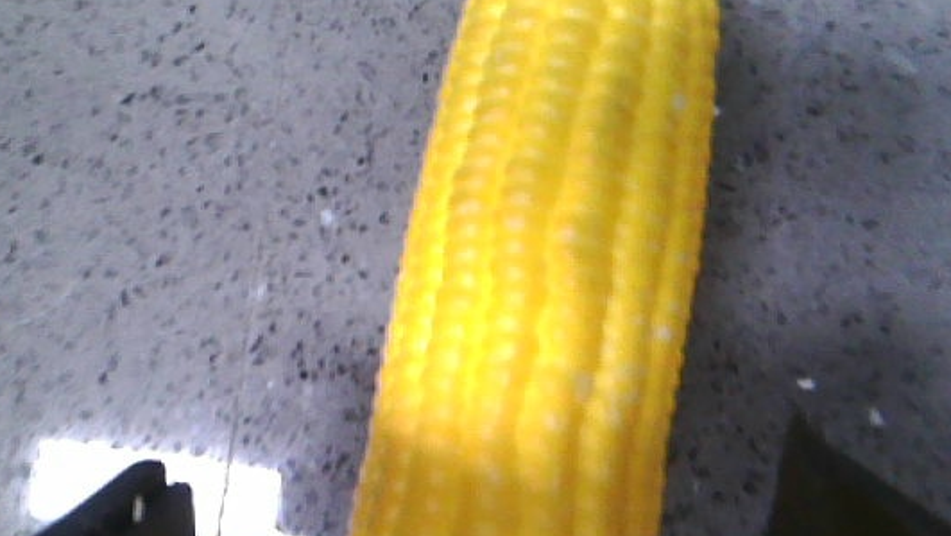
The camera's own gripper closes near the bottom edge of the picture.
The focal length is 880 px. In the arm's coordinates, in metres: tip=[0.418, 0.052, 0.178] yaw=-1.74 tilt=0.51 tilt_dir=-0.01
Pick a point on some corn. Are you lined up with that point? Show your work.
Corn: pixel (557, 316)
Where the gripper would land: (490, 506)
Error right in the image ≈ 0.012 m
Error up in the image ≈ 0.027 m
Image right, in the arm's axes = (cos(yaw), sin(yaw)) = (cos(-1.74), sin(-1.74)) = (-0.168, -0.986)
Image up, in the arm's axes = (-sin(yaw), cos(yaw)) = (0.986, -0.168)
Move = error right · image right + error up · image up = 0.012 · (-0.168, -0.986) + 0.027 · (0.986, -0.168) = (0.025, -0.016) m
Goal = tip + move = (0.418, 0.052) + (0.025, -0.016) = (0.443, 0.036) m
Distance to move = √(0.025² + (-0.016)²) = 0.030 m
Lined up (within 0.02 m)? 0.030 ≥ 0.02, so no
